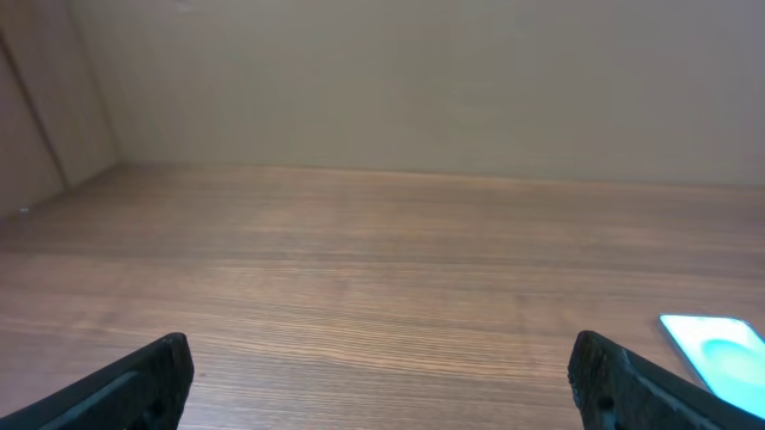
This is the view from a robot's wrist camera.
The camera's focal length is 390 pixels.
For the fingertips to be even with the phone @ (718, 341), the arm must advance 17 cm.
Relative to the jaws, the side-to-side position of the phone @ (718, 341) is 28 cm to the right.
